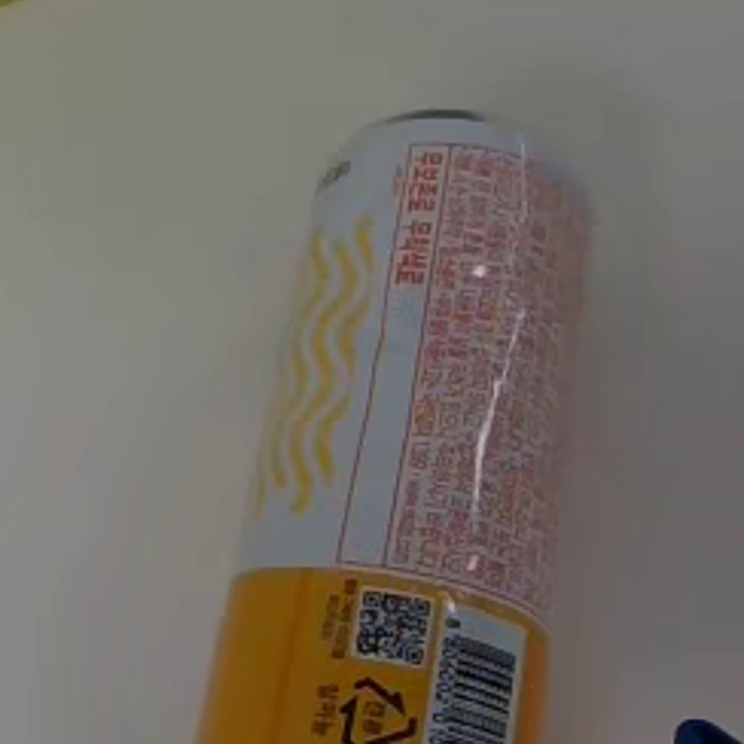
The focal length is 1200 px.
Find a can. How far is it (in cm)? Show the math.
Position in the image: (407, 544)
Endpoints: (250, 501), (551, 551)
Size in the image = √((551 - 250)² + (551 - 501)²) = 305 px
True size ≈ 4.8 cm
Distance from the camera = focal length × true size / size in the image = 1200 × 4.8 / 305 = 18.9 cm
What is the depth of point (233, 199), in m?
0.28
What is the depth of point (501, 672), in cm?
17.5
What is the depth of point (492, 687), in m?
0.17
